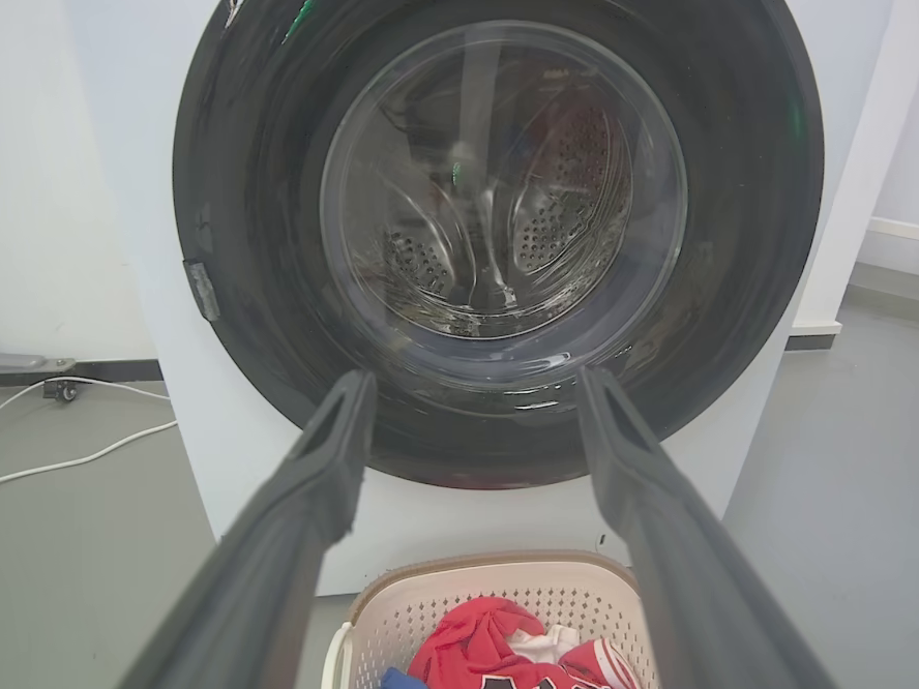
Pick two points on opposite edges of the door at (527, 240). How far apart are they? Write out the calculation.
Real size: about 48.9 cm
Opposite edges: (180, 240), (809, 240)
Apparent size = 809 - 180 = 629 px
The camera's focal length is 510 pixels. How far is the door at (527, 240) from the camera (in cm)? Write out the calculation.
Distance = focal length * real size / apparent size = 510 * 48.9 / 629 = 39.6 cm
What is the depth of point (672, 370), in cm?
46.6
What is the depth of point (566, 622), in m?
0.573
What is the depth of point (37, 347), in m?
1.025
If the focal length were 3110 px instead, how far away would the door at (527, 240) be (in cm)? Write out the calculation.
Distance = focal length * real size / apparent size = 3110 * 48.9 / 629 = 241.8 cm
